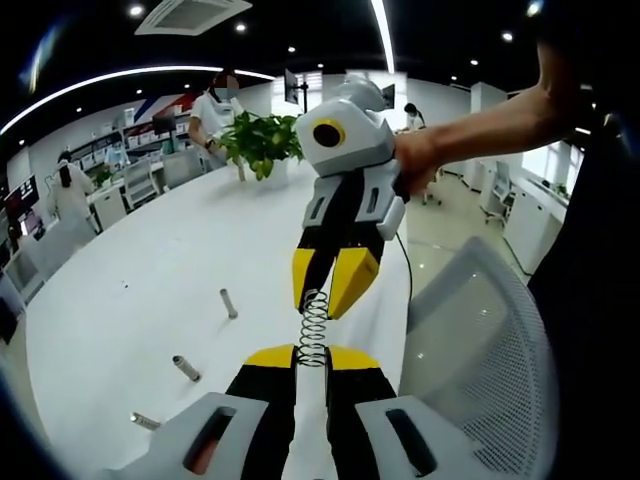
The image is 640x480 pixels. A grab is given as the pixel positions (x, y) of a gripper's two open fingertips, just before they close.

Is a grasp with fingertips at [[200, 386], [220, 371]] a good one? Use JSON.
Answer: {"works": false, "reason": "misses"}

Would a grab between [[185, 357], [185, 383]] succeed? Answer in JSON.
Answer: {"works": true}

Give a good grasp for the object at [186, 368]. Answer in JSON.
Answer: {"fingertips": [[182, 379], [191, 360]]}

